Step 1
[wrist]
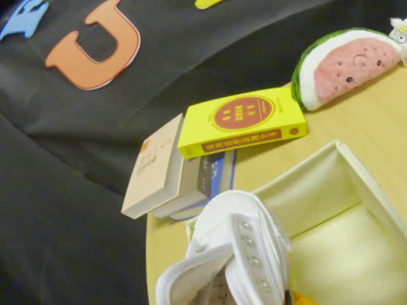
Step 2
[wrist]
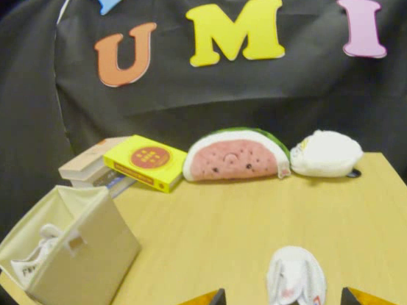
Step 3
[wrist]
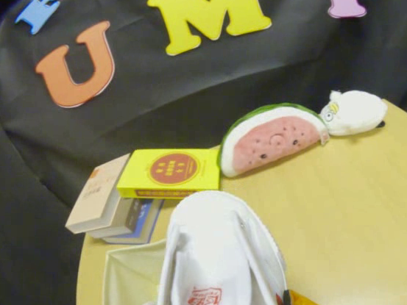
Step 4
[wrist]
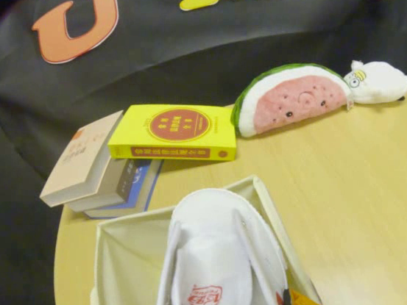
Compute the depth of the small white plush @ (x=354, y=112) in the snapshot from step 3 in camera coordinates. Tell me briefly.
20.3 inches from the camera.
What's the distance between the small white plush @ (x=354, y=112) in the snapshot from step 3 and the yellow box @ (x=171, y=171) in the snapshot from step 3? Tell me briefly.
Best guess: 19.9 inches.
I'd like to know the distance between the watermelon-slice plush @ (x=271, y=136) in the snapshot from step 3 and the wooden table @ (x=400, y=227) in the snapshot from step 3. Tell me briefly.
Approximately 14.7 inches.
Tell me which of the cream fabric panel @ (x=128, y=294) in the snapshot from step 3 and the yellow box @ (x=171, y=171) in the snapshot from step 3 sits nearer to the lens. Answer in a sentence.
It looks like the cream fabric panel is nearer.
